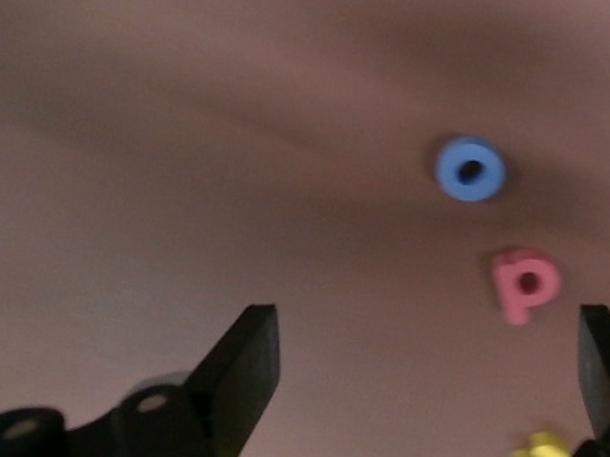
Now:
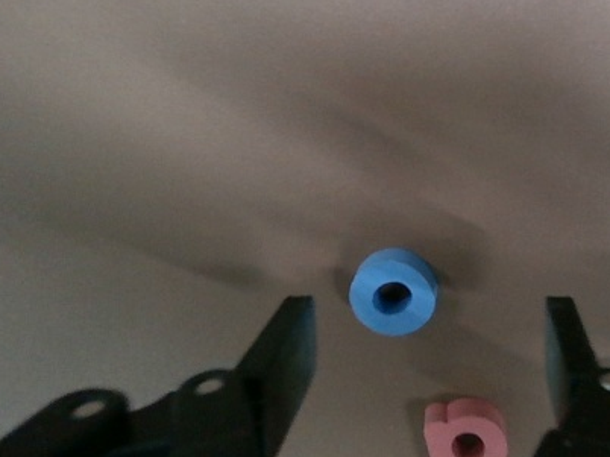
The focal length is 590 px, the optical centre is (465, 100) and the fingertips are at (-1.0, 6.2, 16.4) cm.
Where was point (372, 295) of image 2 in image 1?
[453, 170]
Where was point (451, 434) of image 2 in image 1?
[516, 273]
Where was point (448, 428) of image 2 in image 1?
[513, 269]
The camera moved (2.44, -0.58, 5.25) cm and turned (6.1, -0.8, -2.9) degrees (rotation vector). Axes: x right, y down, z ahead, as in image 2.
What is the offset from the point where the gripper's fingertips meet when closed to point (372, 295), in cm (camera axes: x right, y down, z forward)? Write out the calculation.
Match in image 1: (453, 170)
Lens distortion: small
Corrected for the turn = (453, 170) rotated by (-6.1, 0.8, 2.9) degrees = (456, 234)
Disparity in x = 456 - 372 = 84 px
Pixels from centre = 456 - 465 = -9 px
Depth = (focal length × move right - pixels from centre × move ahead) / disparity = (590 × 2.44 - (-9) × 5.25) / 84 = (1439.6 - (-47.25)) / 84 = 1486.85 / 84 = 17.7 cm
Right of the camera = (x - centre x) × depth / focal length = (372 - 465) × 17.7 / 590 = -2.8 cm
Down from the camera = (y - centre y) × depth / focal length = (295 - 100) × 17.7 / 590 = 5.8 cm
From the fingertips = (right, down, depth) - fingertips = (-2.8, 5.8, 17.7) - (-1.0, 6.2, 16.4) = (-1.8, -0.4, 1.3) cm
Is that point where the fingertips would close? maybe
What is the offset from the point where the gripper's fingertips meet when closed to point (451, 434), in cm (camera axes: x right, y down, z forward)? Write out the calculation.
Match in image 1: (516, 273)
Lens distortion: small
Corrected for the turn = (516, 273) rotated by (-6.1, 0.8, 2.9) degrees = (516, 347)
Disparity in y = 347 - 434 = -87 px
Pixels from centre = 347 - 100 = 247 px
Depth = (focal length × move down - pixels from centre × move ahead) / disparity = (590 × (-0.58) - 247 × 5.25) / (-87) = (-342.2 - 1296.75) / (-87) = -1638.95 / (-87) = 18.8 cm
Right of the camera = (x - centre x) × depth / focal length = (451 - 465) × 18.8 / 590 = -0.4 cm
Down from the camera = (y - centre y) × depth / focal length = (434 - 100) × 18.8 / 590 = 10.6 cm
From the fingertips = (right, down, depth) - fingertips = (-0.4, 10.6, 18.8) - (-1.0, 6.2, 16.4) = (0.6, 4.4, 2.4) cm
Is that point where the fingertips would close? no
